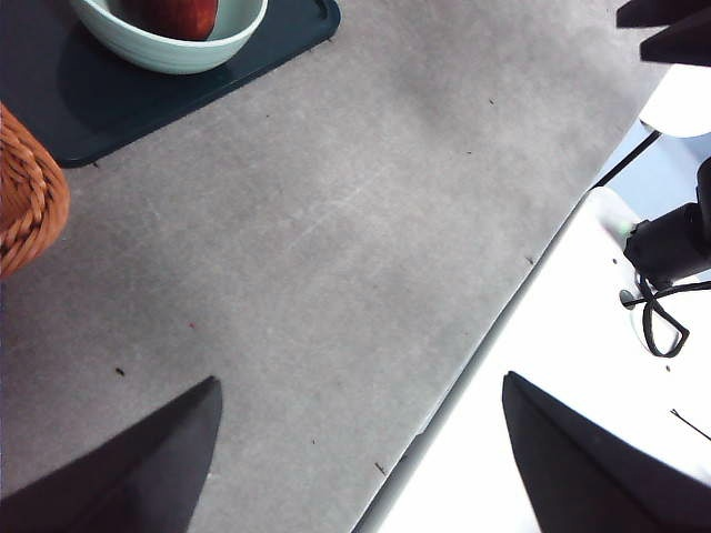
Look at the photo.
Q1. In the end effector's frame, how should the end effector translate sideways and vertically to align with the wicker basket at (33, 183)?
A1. Shift 144 millimeters left and 28 millimeters up.

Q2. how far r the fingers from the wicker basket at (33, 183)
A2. That's about 185 millimeters.

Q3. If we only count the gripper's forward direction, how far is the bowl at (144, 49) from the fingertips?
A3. About 208 millimeters.

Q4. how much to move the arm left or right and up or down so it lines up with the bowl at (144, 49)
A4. That's 125 millimeters left and 86 millimeters up.

